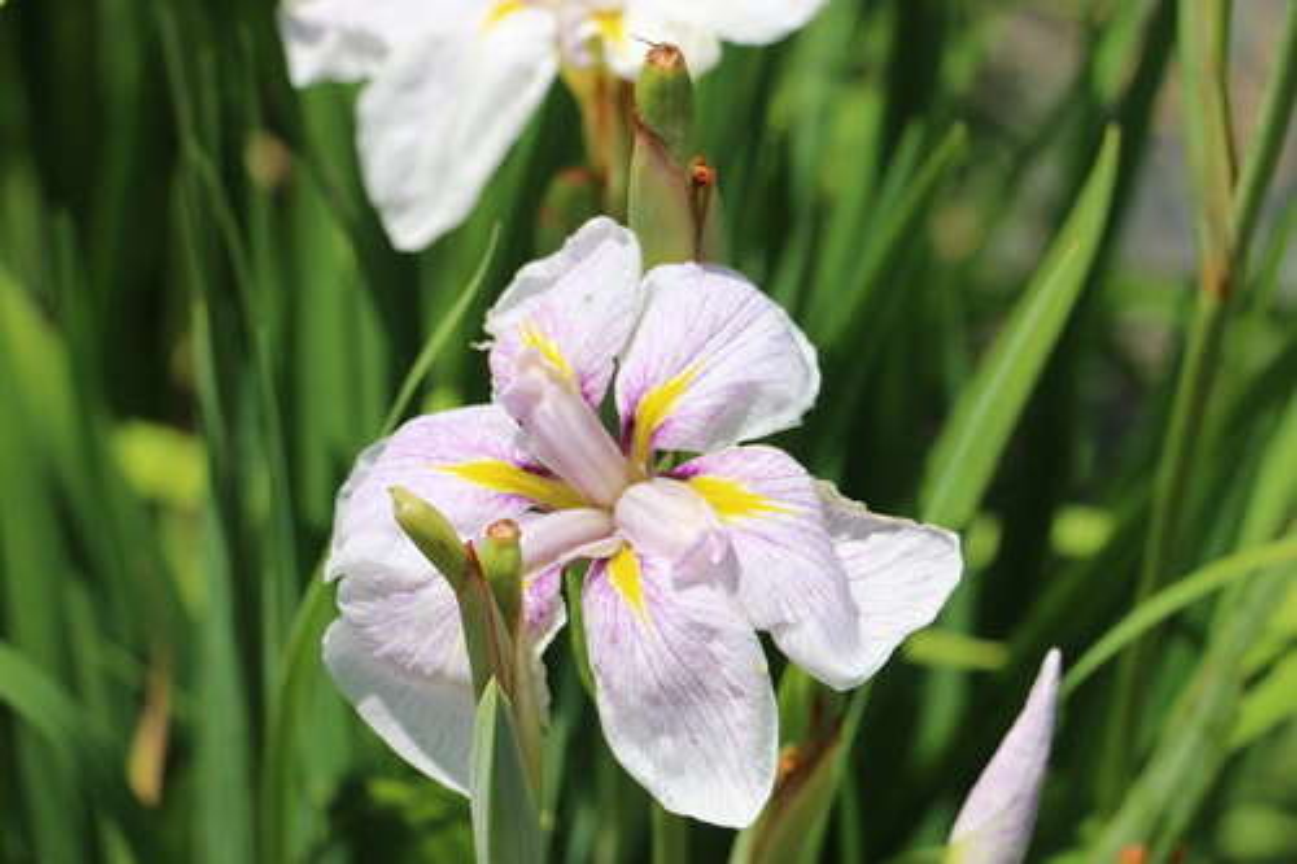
How far does the camera sit from the flower center near (566, 432) (centimeters)? Roughly is fine. Write numbers in words.
Answer:
fifty centimetres
From where this photo was taken, how far away is the green bud sheath near (520, 639) (centimeters)? Roughly is fine. Write numbers in words.
Answer:
forty-five centimetres
How far is the iris flower near (631, 530) from where the picture was taken (centimeters)? Roughly is fine. Write numbers in words.
Answer:
forty-nine centimetres
Which is the far one, the drooping petal near (680, 691) or the blade of grass near (1018, 359)?
Answer:
the blade of grass
Relative to pixel (753, 678), how far back does pixel (774, 193) sit (centimeters)? Roughly is fine. Write numbers in words.
Answer:
thirty-one centimetres
